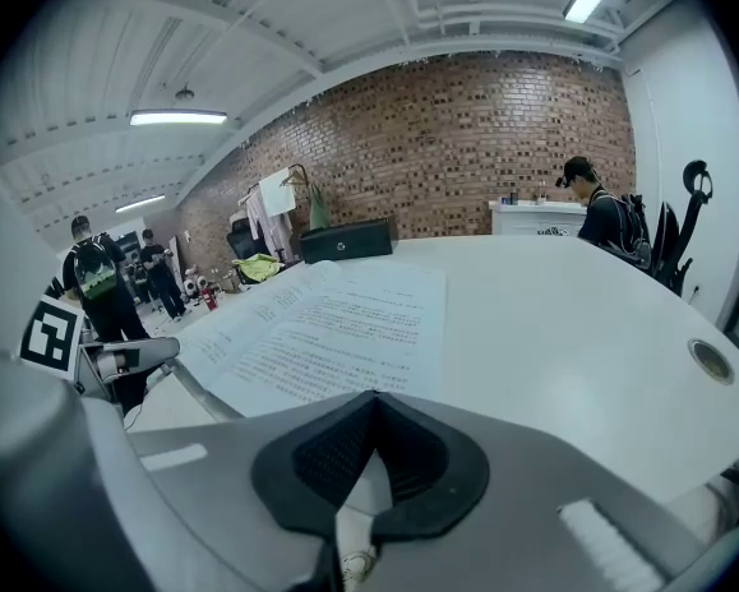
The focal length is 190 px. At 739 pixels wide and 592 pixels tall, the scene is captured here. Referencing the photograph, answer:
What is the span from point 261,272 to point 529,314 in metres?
2.342

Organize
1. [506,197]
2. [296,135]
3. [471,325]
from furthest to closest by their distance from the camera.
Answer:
[296,135] → [506,197] → [471,325]

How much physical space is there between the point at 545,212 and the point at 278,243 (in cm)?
284.2

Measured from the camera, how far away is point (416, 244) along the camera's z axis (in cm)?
49.7

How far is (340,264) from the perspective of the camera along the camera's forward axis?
0.440 meters

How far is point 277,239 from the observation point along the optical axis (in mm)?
2319

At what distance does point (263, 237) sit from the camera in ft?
7.430

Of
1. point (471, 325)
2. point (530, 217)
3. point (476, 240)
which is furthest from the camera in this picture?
point (530, 217)

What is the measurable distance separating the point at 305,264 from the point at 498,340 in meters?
0.486

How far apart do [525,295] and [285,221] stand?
2698 millimetres

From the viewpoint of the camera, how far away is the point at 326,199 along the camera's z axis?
7.400 ft

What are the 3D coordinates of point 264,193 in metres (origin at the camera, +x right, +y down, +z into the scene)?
(-1.289, -1.256, 2.048)

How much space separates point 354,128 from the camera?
1.733 m

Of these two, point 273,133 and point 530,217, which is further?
point 273,133

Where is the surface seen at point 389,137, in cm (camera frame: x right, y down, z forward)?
(19.9, -165.9, 166.7)

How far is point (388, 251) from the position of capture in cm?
43.9

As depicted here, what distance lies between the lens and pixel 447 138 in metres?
1.485

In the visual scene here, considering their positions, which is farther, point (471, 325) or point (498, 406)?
point (471, 325)

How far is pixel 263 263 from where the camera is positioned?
83.56 inches

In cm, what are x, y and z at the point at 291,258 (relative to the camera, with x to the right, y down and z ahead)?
(-107.1, -51.7, 252.9)

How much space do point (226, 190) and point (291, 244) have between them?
6.013 feet

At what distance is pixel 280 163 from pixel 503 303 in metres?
3.067

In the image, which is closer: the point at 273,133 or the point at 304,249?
the point at 304,249
